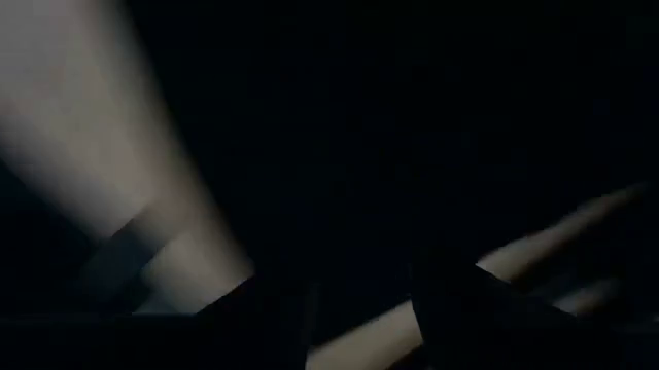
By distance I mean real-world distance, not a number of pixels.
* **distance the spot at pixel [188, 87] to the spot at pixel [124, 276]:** 12.3 cm
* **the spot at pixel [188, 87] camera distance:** 17.9 cm
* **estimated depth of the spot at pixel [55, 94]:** 18.2 cm
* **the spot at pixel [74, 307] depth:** 20.8 cm
